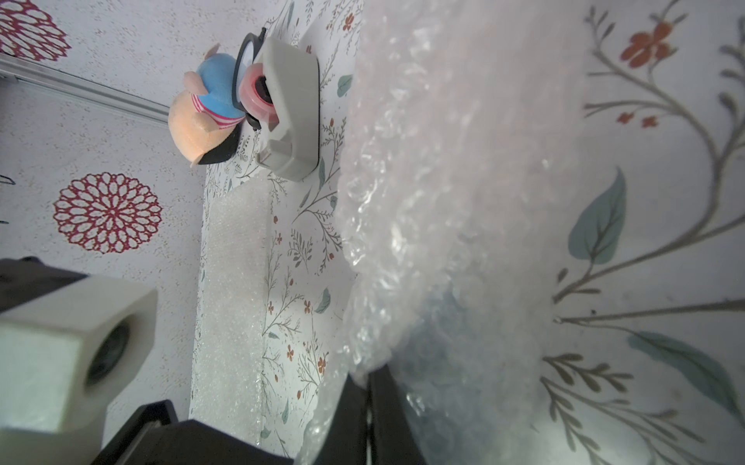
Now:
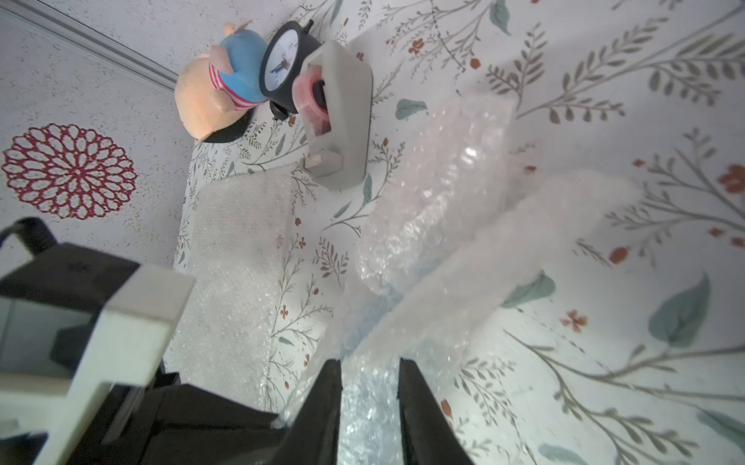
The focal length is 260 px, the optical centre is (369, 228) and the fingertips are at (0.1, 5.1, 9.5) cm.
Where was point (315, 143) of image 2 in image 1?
[270, 138]
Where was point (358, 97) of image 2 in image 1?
[303, 84]
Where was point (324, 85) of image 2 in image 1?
[265, 80]
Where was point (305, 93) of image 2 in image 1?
[248, 91]
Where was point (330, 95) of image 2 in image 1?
[271, 87]
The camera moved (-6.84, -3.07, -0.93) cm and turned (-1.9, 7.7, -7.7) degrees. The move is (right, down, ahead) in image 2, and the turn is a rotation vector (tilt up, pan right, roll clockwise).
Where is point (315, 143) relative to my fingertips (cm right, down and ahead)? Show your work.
In image 1: (270, 138)
Lens distortion: small
Without the rotation = (270, 138) rotated by (1.9, -7.7, 7.7) degrees = (241, 106)
Shift in x = 241 - 315 = -74 px
Pixels from centre = 241 - 369 = -128 px
Depth = (focal length * move right - pixels from centre * move ahead) / shift = (260 * (-6.84) - (-128) * (-0.93)) / (-74) = (-1778.4 - 119.04) / (-74) = -1897.44 / (-74) = 25.6 cm
Right of the camera ≈ -5.3 cm
Down from the camera ≈ -7.8 cm
Offset = (right, down, depth) - fingertips = (-5.3, -7.8, 25.6) - (0.1, 5.1, 9.5) = (-5.4, -12.9, 16.1) cm
Between the fingers? no
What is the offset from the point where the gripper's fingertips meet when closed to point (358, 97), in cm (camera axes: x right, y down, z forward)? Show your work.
In image 1: (303, 84)
Lens distortion: small
Without the rotation = (303, 84) rotated by (1.9, -7.7, 7.7) degrees = (285, 56)
Shift in x = 285 - 358 = -73 px
Pixels from centre = 285 - 369 = -84 px
Depth = (focal length * move right - pixels from centre * move ahead) / shift = (260 * (-6.84) - (-84) * (-0.93)) / (-73) = (-1778.4 - 78.12) / (-73) = -1856.52 / (-73) = 25.4 cm
Right of the camera ≈ -1.1 cm
Down from the camera ≈ -12.0 cm
Offset = (right, down, depth) - fingertips = (-1.1, -12.0, 25.4) - (0.1, 5.1, 9.5) = (-1.2, -17.1, 15.9) cm
Between the fingers? no
